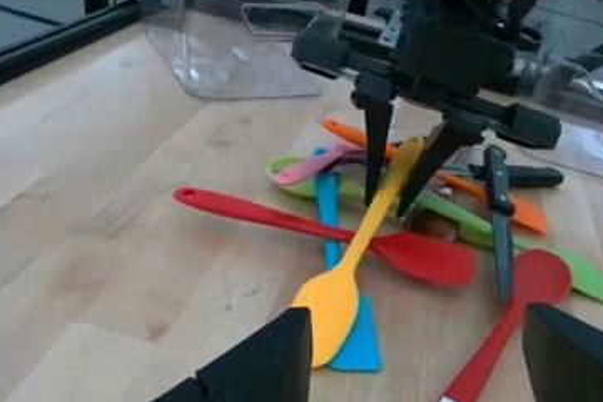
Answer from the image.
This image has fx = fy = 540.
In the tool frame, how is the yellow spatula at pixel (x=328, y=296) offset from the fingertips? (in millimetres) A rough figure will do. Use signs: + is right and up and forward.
[-32, -93, +194]
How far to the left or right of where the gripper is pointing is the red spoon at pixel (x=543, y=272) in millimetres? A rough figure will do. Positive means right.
+116
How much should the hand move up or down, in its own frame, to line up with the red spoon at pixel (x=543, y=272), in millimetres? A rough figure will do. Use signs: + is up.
-103
